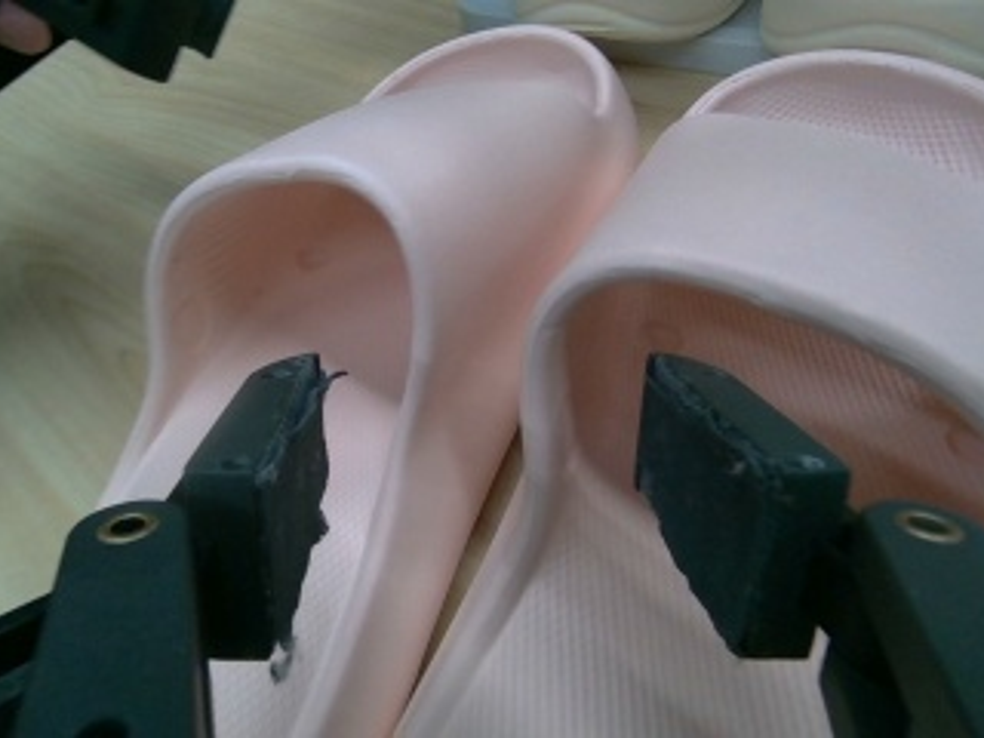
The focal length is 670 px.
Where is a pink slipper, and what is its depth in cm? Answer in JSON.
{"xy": [441, 176], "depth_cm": 14.1}
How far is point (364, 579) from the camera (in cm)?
14.2
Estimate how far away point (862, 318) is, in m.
0.09
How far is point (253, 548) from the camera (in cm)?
7.2
